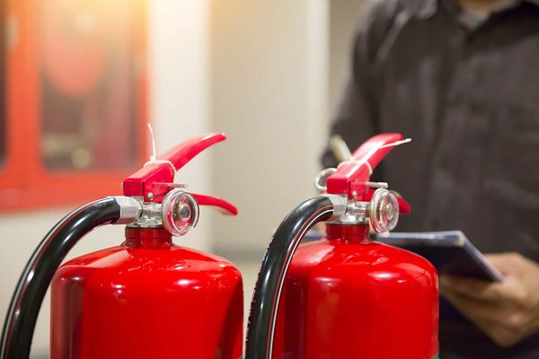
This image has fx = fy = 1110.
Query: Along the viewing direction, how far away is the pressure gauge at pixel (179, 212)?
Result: 917 mm
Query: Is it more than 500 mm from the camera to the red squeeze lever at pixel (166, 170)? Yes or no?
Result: yes
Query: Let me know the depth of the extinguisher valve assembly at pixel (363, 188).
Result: 985 mm
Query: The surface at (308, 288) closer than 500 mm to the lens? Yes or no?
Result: no
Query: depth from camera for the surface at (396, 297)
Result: 917 mm
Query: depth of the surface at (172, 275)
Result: 869 mm
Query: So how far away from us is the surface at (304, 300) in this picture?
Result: 920 mm
